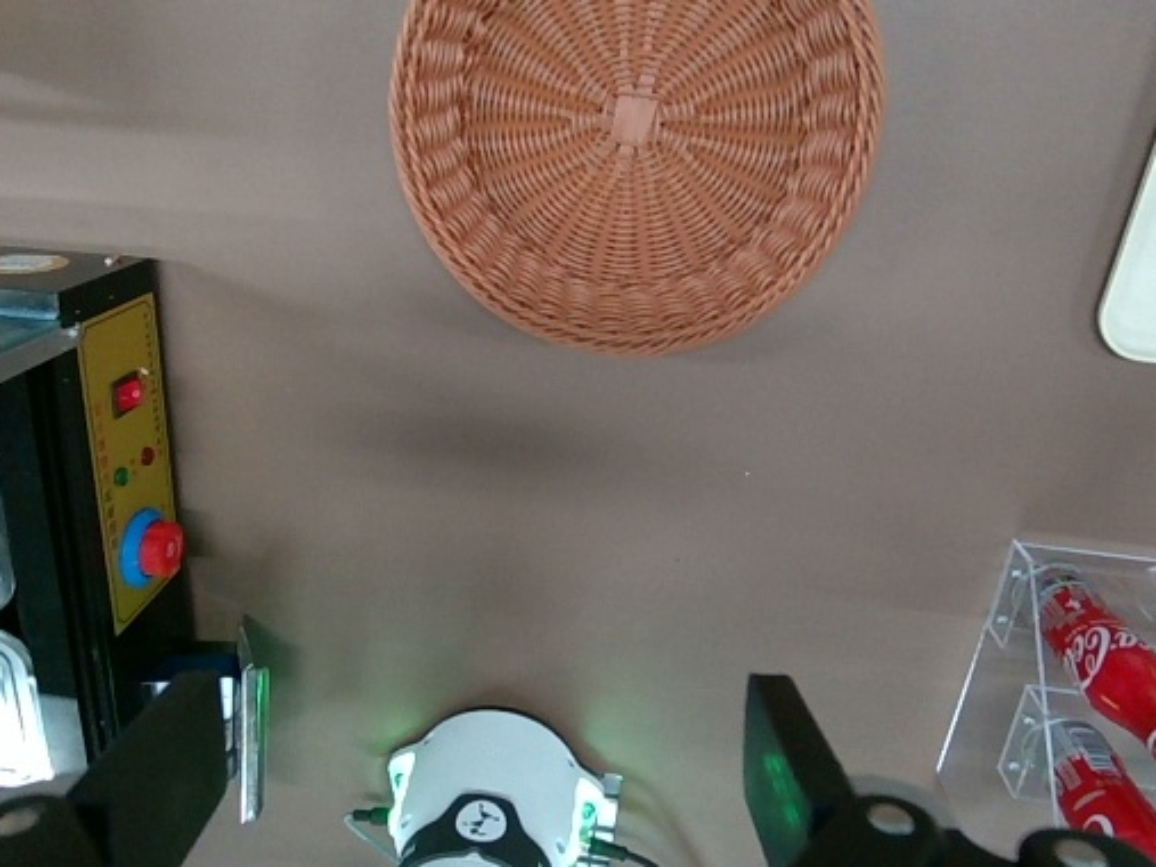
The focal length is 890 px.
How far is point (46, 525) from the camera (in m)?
0.570
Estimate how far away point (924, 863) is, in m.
0.096
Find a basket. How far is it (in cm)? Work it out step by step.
Position in the image: (635, 94)
Endpoints: (391, 99), (881, 99)
Apparent size = 881 - 391 = 490 px
Physical size ≈ 29.0 cm
Depth = focal length · physical size / apparent size = 890 · 29.0 / 490 = 52.7 cm
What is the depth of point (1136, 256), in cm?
57.4
